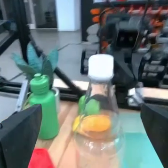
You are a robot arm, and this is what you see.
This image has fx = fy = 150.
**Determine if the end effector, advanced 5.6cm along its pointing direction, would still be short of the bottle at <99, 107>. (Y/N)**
Y

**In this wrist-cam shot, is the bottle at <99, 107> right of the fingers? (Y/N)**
Y

